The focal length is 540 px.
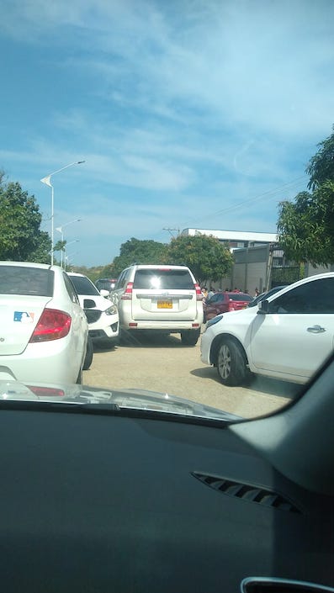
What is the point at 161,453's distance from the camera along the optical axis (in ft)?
7.48

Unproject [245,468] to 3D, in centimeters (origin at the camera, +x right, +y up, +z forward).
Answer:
(32, -70, 220)

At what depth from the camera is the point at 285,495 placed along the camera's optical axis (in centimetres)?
198

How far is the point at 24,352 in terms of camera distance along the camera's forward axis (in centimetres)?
455

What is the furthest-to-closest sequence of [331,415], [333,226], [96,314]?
[333,226] → [96,314] → [331,415]

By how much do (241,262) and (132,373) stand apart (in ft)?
127

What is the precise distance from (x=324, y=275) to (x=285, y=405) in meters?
3.89

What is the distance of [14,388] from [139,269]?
9256 mm

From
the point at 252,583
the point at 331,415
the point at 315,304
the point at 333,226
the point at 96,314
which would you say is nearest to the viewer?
the point at 252,583

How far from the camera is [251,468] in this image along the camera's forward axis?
7.27ft

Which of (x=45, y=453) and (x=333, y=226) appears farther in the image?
(x=333, y=226)

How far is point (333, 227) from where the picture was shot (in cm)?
1549

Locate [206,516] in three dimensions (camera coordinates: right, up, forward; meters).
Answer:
(0.13, -0.73, 1.81)

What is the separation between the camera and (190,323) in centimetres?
1185

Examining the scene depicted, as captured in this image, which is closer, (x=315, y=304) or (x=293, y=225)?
(x=315, y=304)

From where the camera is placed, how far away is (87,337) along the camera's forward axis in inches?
277

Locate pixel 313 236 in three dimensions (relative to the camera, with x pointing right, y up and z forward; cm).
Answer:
(423, 172, 1572)

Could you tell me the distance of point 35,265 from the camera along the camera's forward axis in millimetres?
6047

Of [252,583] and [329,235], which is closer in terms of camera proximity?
[252,583]

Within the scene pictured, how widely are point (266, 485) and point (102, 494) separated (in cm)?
63

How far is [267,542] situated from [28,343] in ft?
10.7

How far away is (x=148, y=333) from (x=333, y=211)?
6274mm

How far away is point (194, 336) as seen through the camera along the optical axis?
40.2 feet
